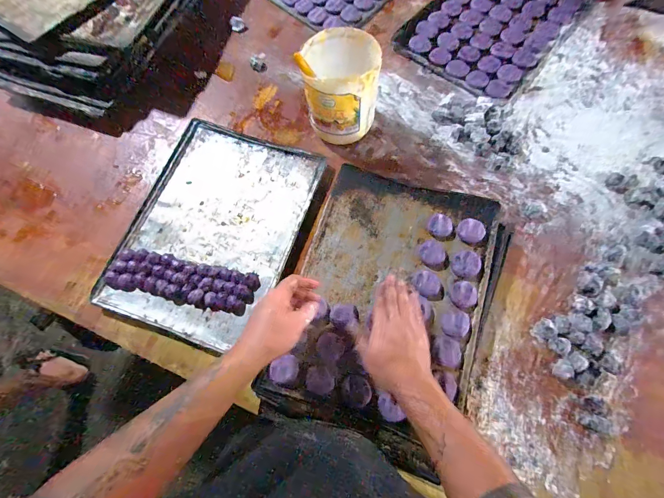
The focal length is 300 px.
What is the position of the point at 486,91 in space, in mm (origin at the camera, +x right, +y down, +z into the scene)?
(358, -365, 694)

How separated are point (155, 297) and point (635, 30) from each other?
4.269 feet

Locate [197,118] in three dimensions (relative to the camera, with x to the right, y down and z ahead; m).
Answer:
(-0.322, -0.314, 0.720)

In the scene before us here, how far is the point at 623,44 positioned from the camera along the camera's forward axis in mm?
746

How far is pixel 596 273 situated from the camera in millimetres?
556

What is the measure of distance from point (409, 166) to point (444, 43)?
363mm

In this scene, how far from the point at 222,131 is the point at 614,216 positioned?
853 millimetres

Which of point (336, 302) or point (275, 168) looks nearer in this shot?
point (336, 302)

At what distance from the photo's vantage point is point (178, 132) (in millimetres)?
727

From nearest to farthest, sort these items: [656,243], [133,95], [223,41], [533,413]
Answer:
[533,413] < [656,243] < [133,95] < [223,41]

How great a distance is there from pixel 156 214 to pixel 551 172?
0.850 m

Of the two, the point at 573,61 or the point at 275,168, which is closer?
the point at 275,168

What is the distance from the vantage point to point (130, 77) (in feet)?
2.260

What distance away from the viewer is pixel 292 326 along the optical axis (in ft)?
1.363

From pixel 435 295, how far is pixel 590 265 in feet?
1.015

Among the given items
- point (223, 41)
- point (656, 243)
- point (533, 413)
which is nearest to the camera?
point (533, 413)

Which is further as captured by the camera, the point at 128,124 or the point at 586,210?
the point at 128,124

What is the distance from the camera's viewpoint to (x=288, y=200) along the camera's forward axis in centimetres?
63.6

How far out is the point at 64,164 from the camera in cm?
72.9

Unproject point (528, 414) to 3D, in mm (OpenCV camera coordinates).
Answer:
(332, 280, 508)

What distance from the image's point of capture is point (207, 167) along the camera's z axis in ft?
2.187

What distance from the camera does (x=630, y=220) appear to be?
23.34 inches

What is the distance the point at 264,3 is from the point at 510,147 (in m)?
0.752
